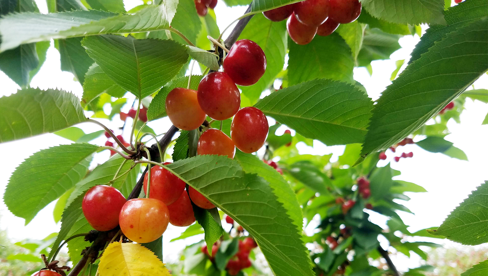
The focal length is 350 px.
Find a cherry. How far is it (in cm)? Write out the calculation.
Location: (144, 219)
Endpoints: (120, 224), (169, 214)
Apparent size = sqrt((169 - 120)**2 + (224 - 214)**2) = 50 px
True size ~ 2.2 cm
Distance from the camera = focal length * true size / apparent size = 350 * 2.2 / 50 = 15.4 cm
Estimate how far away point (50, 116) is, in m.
0.157
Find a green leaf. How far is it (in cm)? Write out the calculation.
Location: (321, 111)
Endpoints: (259, 101), (368, 117)
Apparent size = sqrt((368 - 259)**2 + (117 - 101)**2) = 110 px
True size ~ 6.6 cm
Distance from the camera = focal length * true size / apparent size = 350 * 6.6 / 110 = 21.0 cm
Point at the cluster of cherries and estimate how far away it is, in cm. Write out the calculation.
Location: (224, 103)
Endpoints: (199, 153), (253, 42)
Apparent size = sqrt((253 - 199)**2 + (153 - 42)**2) = 123 px
True size ~ 6.2 cm
Distance from the camera = focal length * true size / apparent size = 350 * 6.2 / 123 = 17.6 cm
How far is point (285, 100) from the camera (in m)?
0.217
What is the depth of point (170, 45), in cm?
15.5
